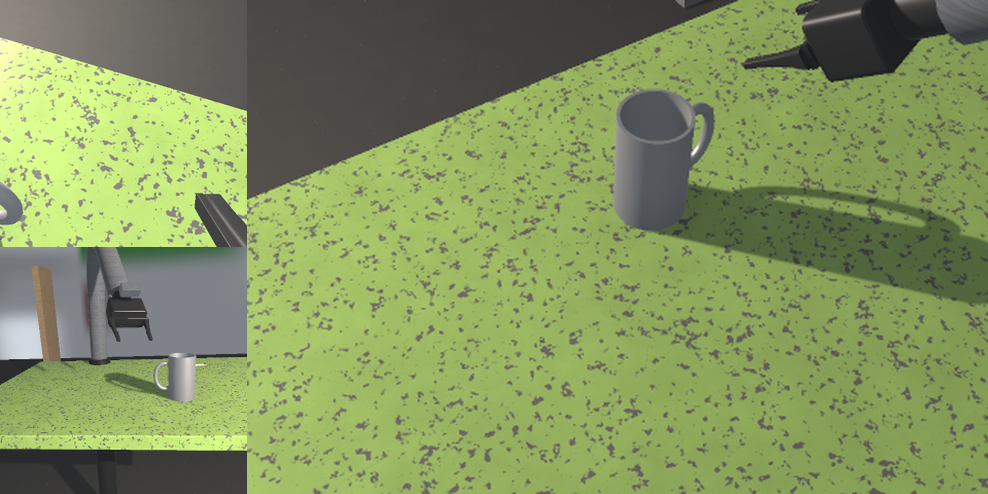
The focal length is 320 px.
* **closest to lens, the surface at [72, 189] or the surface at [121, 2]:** surface at [72, 189]
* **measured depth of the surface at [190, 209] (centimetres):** 27.2
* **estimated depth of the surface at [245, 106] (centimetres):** 144.2
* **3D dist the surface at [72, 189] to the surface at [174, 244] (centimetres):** 8.9
